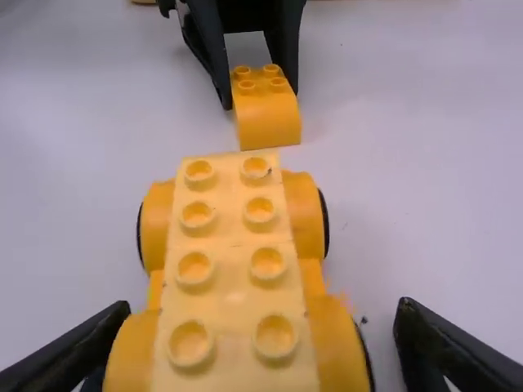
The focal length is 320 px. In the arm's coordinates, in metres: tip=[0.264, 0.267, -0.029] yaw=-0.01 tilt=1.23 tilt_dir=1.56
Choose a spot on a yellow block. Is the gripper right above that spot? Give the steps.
Yellow block: at (233, 334)
Going straight down, the gripper lands at: (264, 317)
Gap right in the image ≈ -0.007 m
Gap up in the image ≈ -0.016 m
Image right, in the arm's axes = (cos(yaw), sin(yaw)) = (cos(-0.01), sin(-0.01)) = (1.000, -0.010)
Image up, in the arm's axes = (-sin(yaw), cos(yaw)) = (0.010, 1.000)
Move = gap right × image right + gap up × image up = -0.007 × (1.000, -0.010) + (-0.016) × (0.010, 1.000) = (-0.007, -0.016) m
New position = tip + move = (0.264, 0.267) + (-0.007, -0.016) = (0.257, 0.251) m
Length of the move = √((-0.007)² + (-0.016)²) = 0.017 m
Lined up (within 0.02 m)? 0.017 < 0.02, so yes
